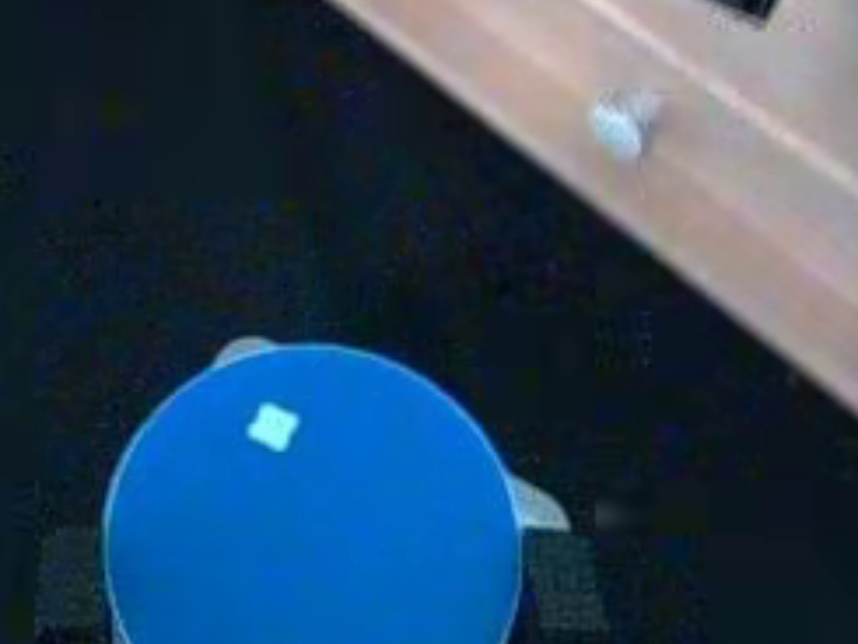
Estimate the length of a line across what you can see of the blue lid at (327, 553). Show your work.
Physical span ≈ 4.6 cm
Edge pixels: (106, 553), (520, 553)
Span in the image = 520 − 106 = 414 px
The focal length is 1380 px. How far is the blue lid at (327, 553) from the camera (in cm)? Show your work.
Distance = focal length × physical span ÷ span in the image = 1380 × 4.6 ÷ 414 = 15.3 cm
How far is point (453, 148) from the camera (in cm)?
29.0
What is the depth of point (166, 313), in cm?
26.7
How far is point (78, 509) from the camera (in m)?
0.245
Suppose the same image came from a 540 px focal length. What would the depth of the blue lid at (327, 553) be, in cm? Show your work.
Distance = focal length × physical span ÷ span in the image = 540 × 4.6 ÷ 414 = 6.0 cm
